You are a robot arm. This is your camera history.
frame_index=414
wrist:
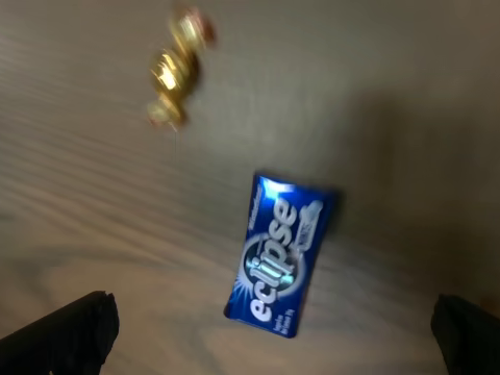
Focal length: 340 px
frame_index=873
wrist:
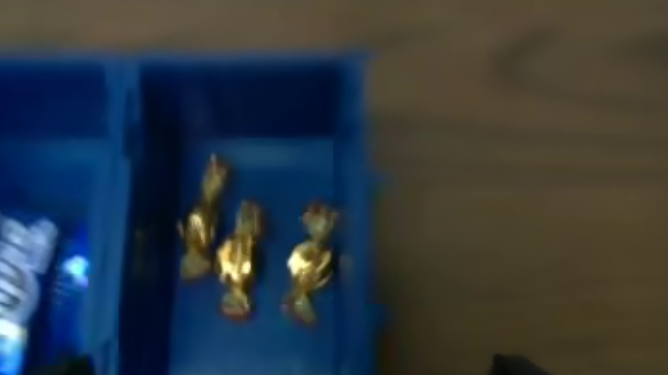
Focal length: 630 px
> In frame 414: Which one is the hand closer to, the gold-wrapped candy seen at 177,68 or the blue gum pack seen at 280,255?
blue gum pack
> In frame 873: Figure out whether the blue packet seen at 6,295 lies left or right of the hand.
left
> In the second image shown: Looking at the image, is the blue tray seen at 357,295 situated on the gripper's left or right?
right
